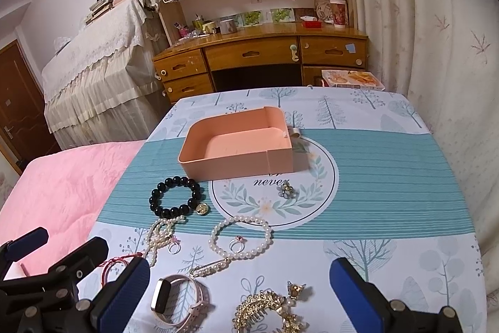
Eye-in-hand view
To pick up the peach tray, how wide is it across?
19.2 cm.
